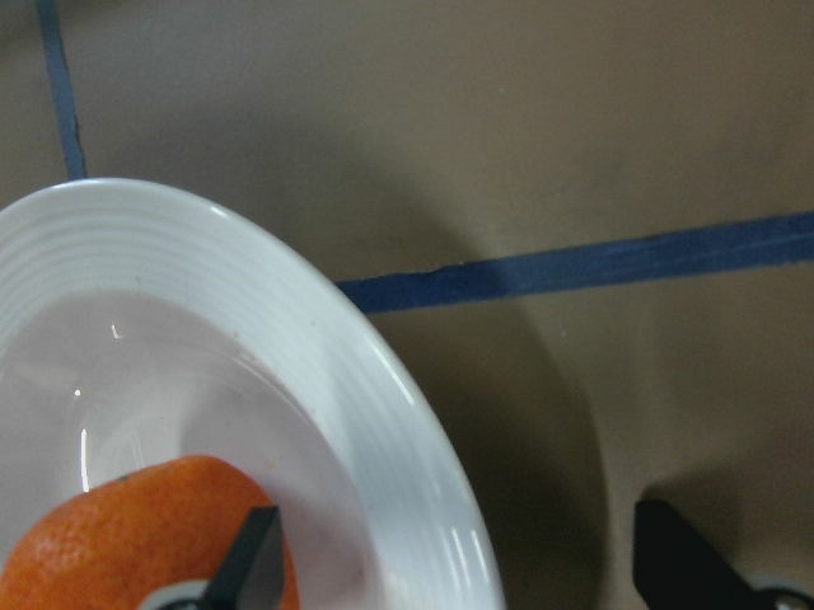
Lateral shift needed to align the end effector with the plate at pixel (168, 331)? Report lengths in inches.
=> left: 3.1 inches
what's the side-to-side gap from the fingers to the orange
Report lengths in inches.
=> left: 2.7 inches
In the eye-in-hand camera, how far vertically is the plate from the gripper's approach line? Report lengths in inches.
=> up: 1.9 inches
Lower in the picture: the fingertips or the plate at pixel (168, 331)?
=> the fingertips
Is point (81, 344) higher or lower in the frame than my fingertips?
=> higher
